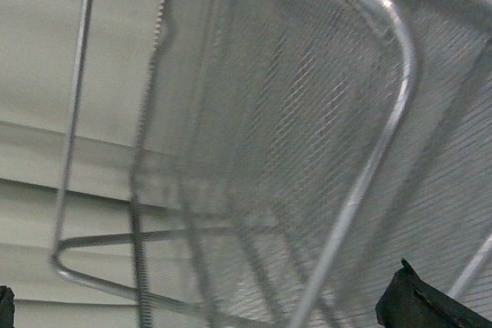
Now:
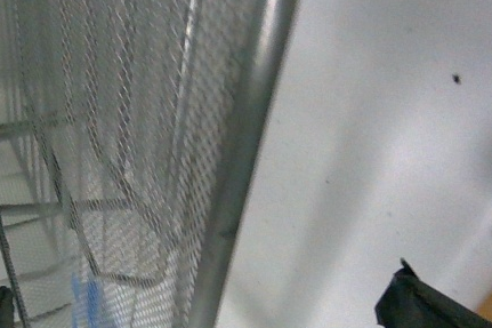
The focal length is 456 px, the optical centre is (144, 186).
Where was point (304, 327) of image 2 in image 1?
out of view
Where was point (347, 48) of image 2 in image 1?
out of view
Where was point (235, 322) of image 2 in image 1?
out of view
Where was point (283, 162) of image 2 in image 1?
out of view
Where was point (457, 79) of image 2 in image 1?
out of view
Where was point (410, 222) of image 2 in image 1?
out of view
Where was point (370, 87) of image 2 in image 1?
out of view
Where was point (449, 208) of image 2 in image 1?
out of view
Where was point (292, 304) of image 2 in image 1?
out of view
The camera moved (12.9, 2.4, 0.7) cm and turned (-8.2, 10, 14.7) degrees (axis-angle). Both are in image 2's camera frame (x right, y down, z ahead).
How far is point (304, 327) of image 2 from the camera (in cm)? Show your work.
Same point in image 1: out of view, so can't triangulate
Depth by eye ~ 22.0 cm
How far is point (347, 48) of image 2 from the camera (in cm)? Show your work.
Same point in image 1: out of view, so can't triangulate
Depth by eye ~ 16.8 cm
